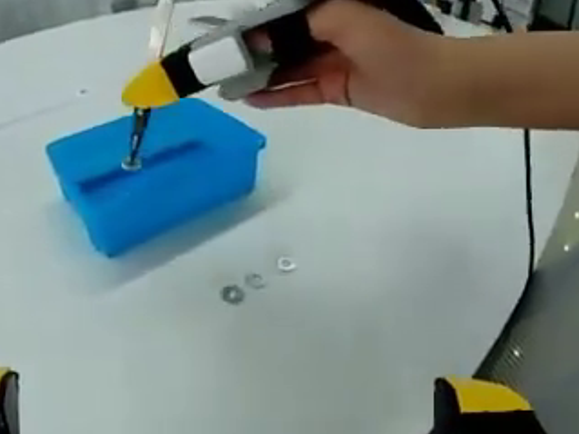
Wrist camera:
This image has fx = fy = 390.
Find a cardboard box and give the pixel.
Not visible.
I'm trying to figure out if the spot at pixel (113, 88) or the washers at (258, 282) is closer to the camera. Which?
The washers at (258, 282).
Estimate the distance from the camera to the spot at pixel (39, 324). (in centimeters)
22.1 cm.
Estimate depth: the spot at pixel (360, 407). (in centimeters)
21.5 cm.
